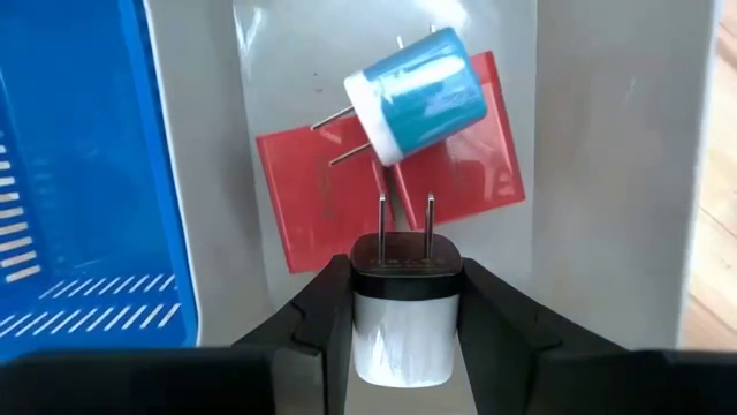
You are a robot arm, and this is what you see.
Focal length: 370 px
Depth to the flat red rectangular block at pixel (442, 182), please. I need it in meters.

approx. 0.137m

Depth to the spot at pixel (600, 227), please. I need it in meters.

approx. 0.117m

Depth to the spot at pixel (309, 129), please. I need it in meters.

approx. 0.137m

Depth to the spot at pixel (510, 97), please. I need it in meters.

approx. 0.157m

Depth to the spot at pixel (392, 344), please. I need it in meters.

approx. 0.092m

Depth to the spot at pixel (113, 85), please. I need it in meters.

approx. 0.163m

